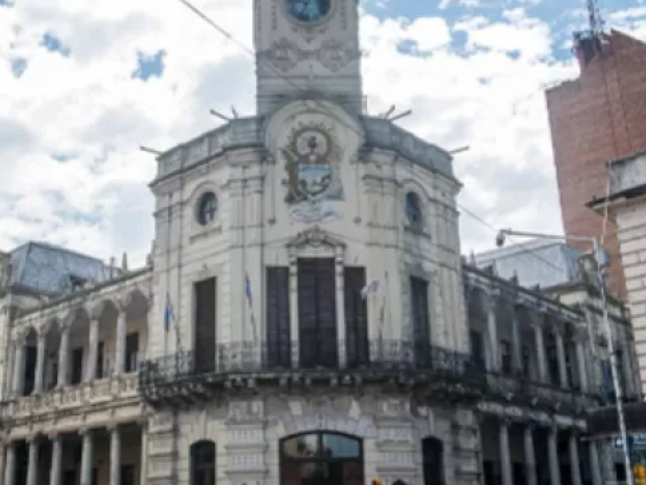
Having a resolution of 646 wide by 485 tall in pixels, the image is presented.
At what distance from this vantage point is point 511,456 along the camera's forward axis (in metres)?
38.5

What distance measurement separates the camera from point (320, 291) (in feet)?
99.8

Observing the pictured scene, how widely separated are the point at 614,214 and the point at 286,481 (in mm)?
13500

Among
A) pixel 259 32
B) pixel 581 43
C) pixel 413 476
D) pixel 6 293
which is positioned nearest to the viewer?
pixel 413 476

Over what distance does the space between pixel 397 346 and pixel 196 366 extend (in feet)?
23.9

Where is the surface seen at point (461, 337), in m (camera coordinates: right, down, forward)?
(5.38, 3.70, 33.35)

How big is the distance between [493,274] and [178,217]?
14.8 m

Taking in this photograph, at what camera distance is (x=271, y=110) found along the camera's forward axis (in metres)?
32.8

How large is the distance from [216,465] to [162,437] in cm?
292

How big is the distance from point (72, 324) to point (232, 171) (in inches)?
508

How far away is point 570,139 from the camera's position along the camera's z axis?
63.6 meters

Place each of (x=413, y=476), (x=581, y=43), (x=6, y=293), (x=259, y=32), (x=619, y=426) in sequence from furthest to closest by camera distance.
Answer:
(x=581, y=43), (x=6, y=293), (x=259, y=32), (x=413, y=476), (x=619, y=426)

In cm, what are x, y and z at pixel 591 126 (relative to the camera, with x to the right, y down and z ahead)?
(1953, -847, 6241)

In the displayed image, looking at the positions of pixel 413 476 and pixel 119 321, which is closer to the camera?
pixel 413 476

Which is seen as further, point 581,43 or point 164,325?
point 581,43

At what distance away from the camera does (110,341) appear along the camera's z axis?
39237 mm

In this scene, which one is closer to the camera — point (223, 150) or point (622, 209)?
point (622, 209)

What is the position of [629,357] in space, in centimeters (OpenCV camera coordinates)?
(1754, 658, 4948)

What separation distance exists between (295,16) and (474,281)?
44.8ft

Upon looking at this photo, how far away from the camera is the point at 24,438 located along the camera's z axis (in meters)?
38.8

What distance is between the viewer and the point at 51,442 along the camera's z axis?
127ft

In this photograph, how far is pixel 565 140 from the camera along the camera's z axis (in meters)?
63.9

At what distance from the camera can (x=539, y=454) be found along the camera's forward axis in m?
40.2
